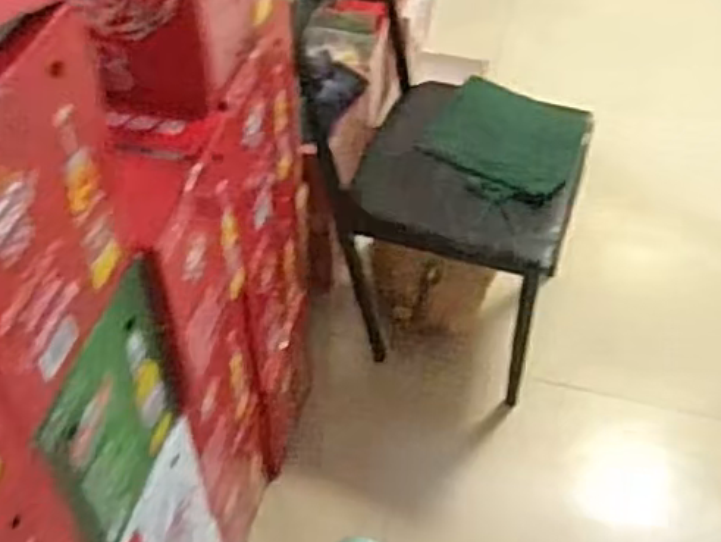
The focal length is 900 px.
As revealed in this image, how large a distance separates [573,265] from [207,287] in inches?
44.69

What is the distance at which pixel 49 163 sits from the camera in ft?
2.066

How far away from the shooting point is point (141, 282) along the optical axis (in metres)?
0.845

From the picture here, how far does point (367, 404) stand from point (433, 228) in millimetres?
435

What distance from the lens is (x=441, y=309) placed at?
1715mm

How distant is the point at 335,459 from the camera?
5.491ft

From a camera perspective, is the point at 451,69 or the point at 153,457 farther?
the point at 451,69

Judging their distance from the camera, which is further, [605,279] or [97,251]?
[605,279]

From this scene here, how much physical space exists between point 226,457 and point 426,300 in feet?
1.892

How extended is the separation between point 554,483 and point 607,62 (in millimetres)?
1362

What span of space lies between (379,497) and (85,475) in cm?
92.8

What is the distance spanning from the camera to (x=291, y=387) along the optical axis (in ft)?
4.943

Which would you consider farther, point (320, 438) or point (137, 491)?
point (320, 438)

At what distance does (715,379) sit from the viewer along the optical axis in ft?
5.860

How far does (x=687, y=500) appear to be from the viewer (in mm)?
1695

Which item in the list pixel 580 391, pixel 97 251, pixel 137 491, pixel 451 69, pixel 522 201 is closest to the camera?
pixel 97 251

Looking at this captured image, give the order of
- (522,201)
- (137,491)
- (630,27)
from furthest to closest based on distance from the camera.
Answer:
(630,27) → (522,201) → (137,491)

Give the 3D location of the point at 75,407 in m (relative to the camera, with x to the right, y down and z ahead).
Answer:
(-0.244, 0.116, 0.766)

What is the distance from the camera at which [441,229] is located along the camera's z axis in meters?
1.414

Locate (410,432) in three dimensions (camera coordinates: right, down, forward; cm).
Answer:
(8.9, 29.5, 169.6)

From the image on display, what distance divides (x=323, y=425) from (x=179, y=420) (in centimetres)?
68.3

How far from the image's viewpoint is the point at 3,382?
0.635 m

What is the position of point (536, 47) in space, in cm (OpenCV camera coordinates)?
(50.5, -64.6, 259.7)
